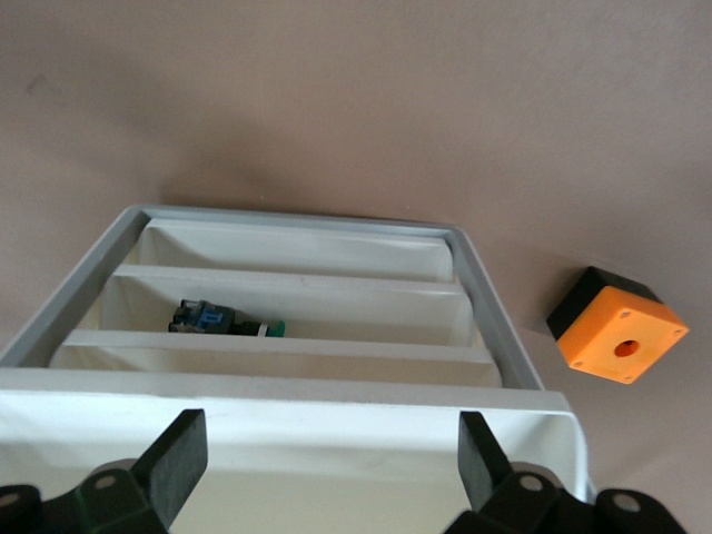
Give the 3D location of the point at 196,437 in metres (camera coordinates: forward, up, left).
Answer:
(0.143, -0.055, 0.054)

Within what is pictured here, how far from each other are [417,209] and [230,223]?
0.160 metres

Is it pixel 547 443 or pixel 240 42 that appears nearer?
pixel 547 443

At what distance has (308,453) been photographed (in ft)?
0.648

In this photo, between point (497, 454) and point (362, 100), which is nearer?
point (497, 454)

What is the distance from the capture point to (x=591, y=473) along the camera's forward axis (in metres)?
0.616

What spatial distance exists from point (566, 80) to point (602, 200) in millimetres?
113

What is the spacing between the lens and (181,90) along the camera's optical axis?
12.51 inches

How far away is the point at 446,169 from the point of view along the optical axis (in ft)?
1.166

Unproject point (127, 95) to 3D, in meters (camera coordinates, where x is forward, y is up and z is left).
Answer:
(0.320, 0.132, 0.174)

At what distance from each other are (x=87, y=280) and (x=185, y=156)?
127 mm

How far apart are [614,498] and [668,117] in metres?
0.344

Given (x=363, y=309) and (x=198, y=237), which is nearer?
(x=363, y=309)

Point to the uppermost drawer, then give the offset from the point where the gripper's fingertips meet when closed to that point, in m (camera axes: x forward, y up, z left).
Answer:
[302, 446], offset (0.031, -0.017, 0.016)

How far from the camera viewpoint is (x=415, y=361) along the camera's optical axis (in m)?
0.257

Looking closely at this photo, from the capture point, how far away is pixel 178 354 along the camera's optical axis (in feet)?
0.804

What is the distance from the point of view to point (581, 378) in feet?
1.649

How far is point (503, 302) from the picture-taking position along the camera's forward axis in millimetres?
437
